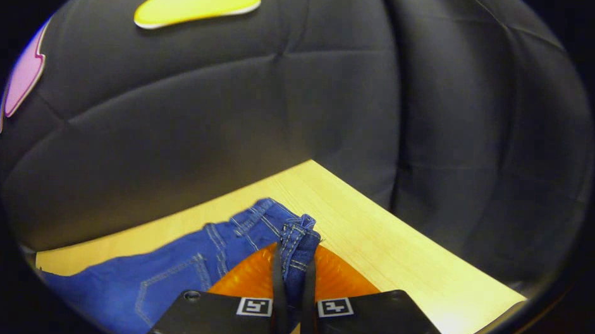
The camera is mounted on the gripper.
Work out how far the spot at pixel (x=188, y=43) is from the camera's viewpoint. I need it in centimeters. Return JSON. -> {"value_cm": 16.1}
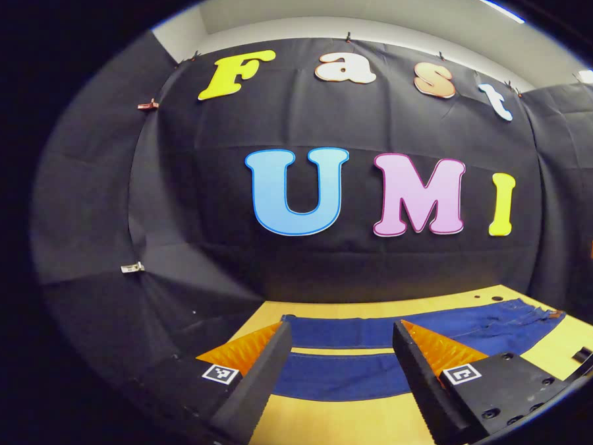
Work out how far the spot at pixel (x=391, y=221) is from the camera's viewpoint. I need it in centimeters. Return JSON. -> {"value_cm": 62.8}
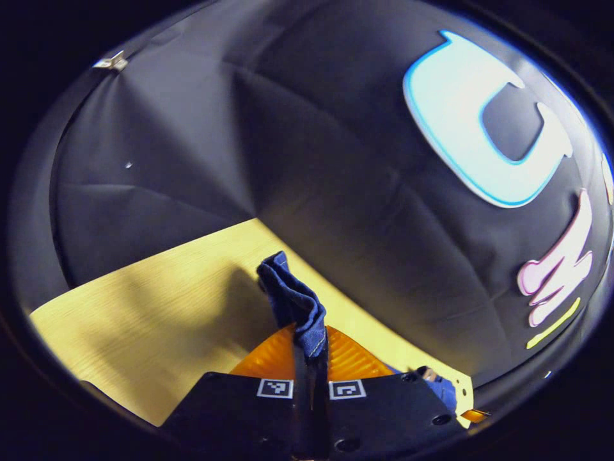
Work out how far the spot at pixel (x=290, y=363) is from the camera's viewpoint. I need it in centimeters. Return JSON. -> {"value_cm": 8.3}
